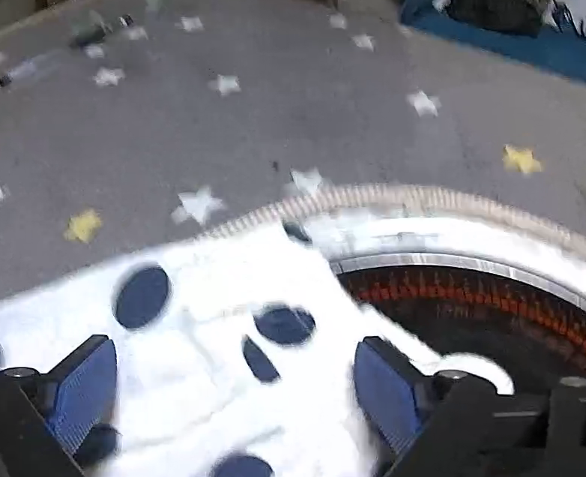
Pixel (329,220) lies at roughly 278 millimeters from the camera.
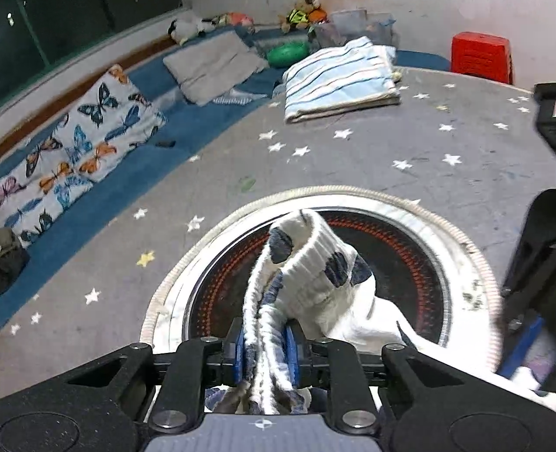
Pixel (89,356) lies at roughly 265 millimeters from the camera.
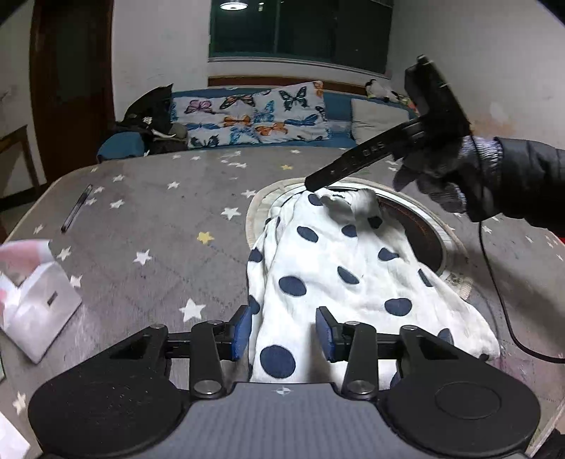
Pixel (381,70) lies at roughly 2508 millimeters from the camera.
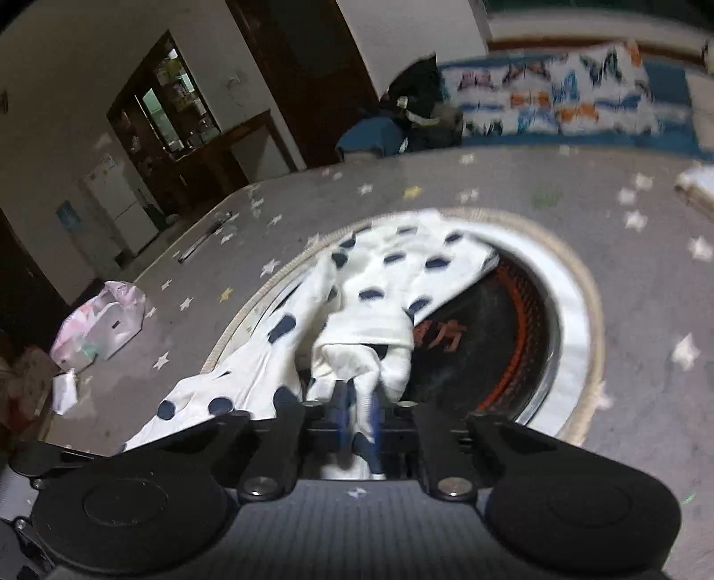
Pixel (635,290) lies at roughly 168 millimeters from the camera.
